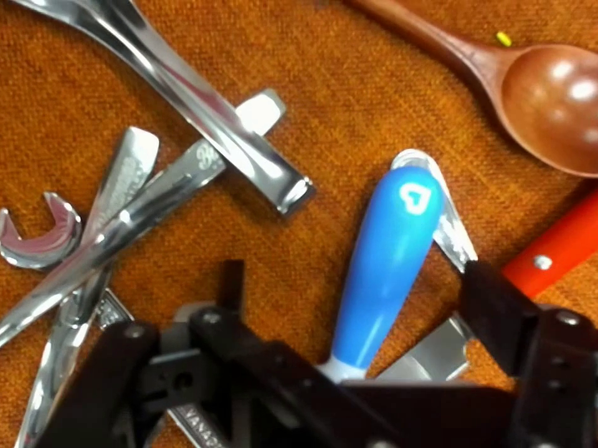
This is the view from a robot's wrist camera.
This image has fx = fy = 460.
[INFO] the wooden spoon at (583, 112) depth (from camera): 6.9 inches.
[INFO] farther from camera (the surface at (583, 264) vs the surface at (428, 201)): The surface at (583, 264).
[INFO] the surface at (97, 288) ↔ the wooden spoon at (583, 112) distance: 7.3 inches.
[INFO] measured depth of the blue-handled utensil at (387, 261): 6.5 inches.
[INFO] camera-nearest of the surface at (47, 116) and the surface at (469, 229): The surface at (47, 116).
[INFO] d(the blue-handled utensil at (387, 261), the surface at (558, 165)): 2.9 inches.
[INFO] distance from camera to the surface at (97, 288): 6.1 inches.
